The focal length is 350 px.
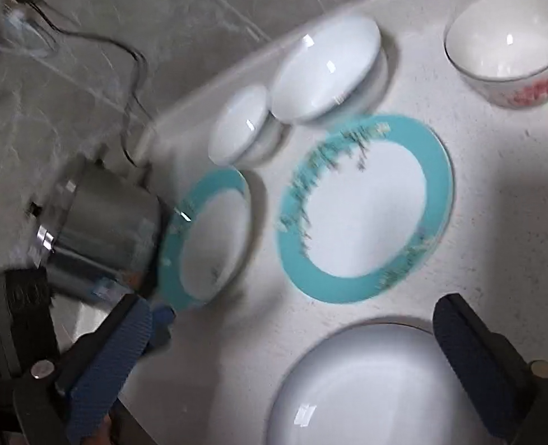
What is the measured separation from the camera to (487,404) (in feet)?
0.221

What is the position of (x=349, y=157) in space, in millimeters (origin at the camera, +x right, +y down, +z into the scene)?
(77, -66, 341)

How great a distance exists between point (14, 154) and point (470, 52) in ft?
2.622

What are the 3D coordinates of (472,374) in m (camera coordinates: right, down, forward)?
(0.054, 0.043, 0.078)

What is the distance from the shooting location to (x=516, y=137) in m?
0.218

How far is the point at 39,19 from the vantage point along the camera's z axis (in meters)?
0.458

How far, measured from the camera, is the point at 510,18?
206 millimetres

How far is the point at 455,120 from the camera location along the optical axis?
26.7cm

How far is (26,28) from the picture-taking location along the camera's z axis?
0.482m

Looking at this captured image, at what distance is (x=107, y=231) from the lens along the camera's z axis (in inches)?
18.99

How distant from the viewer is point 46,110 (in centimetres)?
61.7

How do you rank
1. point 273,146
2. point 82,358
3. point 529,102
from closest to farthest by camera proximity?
point 82,358, point 529,102, point 273,146

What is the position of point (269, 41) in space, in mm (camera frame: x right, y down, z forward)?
(-9, -256, 443)

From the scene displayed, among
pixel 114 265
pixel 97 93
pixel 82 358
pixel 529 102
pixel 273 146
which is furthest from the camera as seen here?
pixel 97 93

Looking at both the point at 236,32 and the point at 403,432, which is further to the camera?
the point at 236,32

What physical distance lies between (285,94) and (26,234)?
0.603 metres

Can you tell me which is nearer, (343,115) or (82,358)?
(82,358)

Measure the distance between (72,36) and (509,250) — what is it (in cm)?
73.0

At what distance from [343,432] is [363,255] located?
0.152 metres

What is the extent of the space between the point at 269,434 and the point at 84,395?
258mm

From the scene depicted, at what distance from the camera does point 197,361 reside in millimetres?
400

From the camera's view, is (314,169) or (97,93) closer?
(314,169)

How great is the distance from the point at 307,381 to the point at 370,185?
18.8 cm
